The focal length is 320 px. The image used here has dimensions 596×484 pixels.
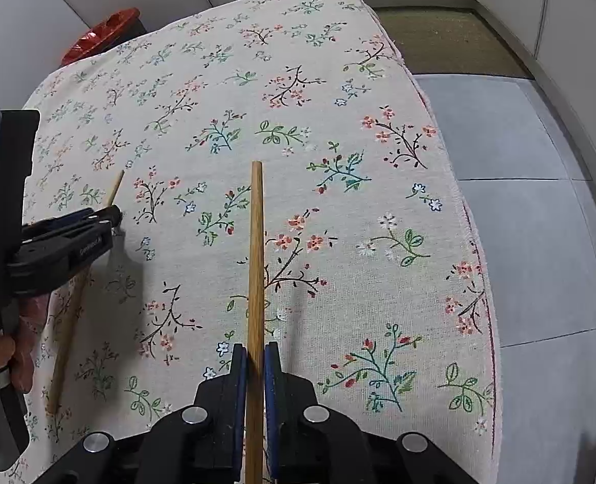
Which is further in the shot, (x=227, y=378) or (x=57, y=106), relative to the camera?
(x=57, y=106)

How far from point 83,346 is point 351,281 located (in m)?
0.212

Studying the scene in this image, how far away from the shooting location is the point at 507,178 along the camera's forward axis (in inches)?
19.68

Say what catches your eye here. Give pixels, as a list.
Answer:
- basket (102, 37)

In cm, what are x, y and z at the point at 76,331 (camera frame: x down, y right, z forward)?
(7.1, -18.5, 20.9)

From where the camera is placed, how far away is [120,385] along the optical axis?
0.179 m

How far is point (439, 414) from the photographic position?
0.131 meters

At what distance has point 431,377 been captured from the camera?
14.0cm

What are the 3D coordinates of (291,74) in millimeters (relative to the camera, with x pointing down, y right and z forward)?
(-151, -1, 254)

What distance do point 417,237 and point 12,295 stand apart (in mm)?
219

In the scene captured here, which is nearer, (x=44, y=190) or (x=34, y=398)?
(x=34, y=398)

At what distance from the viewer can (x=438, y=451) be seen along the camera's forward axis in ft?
0.200

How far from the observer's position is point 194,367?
0.570 feet

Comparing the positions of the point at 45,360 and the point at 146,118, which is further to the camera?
the point at 146,118

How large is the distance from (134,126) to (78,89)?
0.784 ft

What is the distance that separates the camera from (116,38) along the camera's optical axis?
0.561m

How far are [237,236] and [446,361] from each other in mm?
147

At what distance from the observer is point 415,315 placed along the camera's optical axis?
0.156 m
